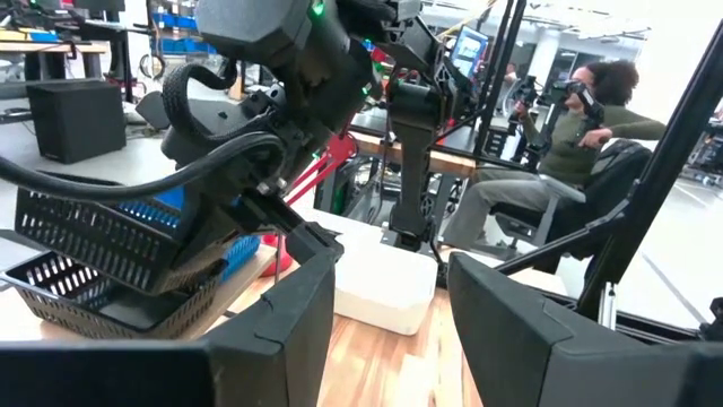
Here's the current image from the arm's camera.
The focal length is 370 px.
what's the in-plane offset to the black basket @ (66, 283) from the tool tip's line
A: 12 inches right and 5 inches up
B: 12 inches left and 5 inches up
C: 12 inches left and 5 inches down
D: 12 inches right and 5 inches down

C

What's the approach-axis offset to the black basket @ (66, 283) from the fingertips?
A: 8 inches
B: 6 inches

A

